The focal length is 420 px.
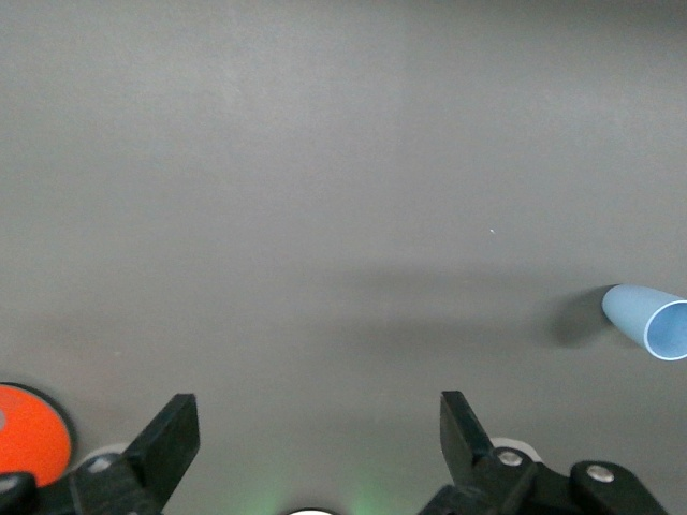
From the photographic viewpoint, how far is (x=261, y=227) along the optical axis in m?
0.548

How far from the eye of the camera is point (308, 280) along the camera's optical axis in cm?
56.8

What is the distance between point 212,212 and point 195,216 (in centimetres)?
2.2

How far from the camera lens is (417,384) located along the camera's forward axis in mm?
611

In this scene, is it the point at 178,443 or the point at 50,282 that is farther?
the point at 50,282

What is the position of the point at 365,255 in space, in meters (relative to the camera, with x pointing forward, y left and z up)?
(0.563, -0.025, 0.008)

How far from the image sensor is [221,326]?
579 millimetres

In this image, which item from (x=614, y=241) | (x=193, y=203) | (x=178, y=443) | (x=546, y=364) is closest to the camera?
(x=178, y=443)

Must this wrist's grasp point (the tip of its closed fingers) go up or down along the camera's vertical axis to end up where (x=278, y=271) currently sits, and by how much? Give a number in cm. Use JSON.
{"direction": "up", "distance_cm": 4.9}

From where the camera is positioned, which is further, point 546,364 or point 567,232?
point 546,364

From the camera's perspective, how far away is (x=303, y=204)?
54.3 cm

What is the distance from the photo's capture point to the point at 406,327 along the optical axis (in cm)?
58.9

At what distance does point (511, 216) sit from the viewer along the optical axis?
55.8 centimetres

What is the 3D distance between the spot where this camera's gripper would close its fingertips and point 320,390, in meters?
0.461

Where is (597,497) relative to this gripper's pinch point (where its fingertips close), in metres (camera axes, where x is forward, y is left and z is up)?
(-0.075, -0.065, 0.011)

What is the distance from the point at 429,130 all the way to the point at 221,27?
0.920 feet

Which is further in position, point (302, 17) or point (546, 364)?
point (546, 364)

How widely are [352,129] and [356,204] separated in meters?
0.095

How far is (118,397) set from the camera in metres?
0.599

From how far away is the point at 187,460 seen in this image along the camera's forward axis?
14.3 cm

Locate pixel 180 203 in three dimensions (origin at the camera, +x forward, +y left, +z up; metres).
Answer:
(0.537, 0.215, 0.076)

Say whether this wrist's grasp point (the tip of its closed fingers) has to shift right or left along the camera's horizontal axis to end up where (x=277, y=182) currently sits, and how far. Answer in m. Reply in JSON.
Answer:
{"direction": "left", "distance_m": 0.079}

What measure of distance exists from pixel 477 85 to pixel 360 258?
0.866ft

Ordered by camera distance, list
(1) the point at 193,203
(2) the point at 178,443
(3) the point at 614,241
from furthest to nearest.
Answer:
1. (3) the point at 614,241
2. (1) the point at 193,203
3. (2) the point at 178,443

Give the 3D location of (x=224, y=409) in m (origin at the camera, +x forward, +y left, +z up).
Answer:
(0.609, 0.179, -0.217)

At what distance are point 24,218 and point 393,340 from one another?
51.6 cm

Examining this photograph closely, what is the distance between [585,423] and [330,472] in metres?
0.404
